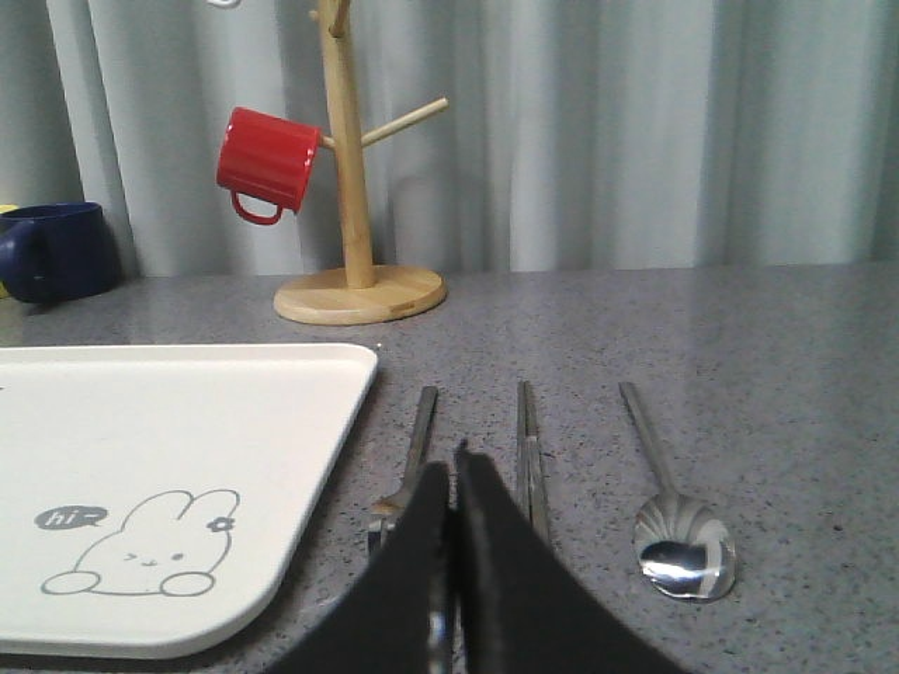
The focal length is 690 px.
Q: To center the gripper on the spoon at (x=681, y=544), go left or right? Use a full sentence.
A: The lateral correction needed for the spoon at (x=681, y=544) is to the right.
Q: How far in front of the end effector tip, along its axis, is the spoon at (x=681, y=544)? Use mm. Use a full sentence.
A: Along where the gripper points, the separation between its tips and the spoon at (x=681, y=544) is 124 millimeters.
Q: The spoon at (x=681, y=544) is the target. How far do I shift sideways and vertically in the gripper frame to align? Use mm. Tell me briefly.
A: Move the gripper 87 millimeters right and 104 millimeters down.
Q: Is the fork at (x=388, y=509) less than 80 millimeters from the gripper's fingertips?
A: no
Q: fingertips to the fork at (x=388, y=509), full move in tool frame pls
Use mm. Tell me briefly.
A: It's 28 millimeters left, 103 millimeters down and 143 millimeters forward.
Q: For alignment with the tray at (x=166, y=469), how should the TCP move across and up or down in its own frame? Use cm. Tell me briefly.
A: It's 14.4 centimeters left and 12.1 centimeters down.
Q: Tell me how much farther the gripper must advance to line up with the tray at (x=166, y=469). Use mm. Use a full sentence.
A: The forward offset of the tray at (x=166, y=469) from the gripper's fingertips along the approach axis is 201 millimeters.
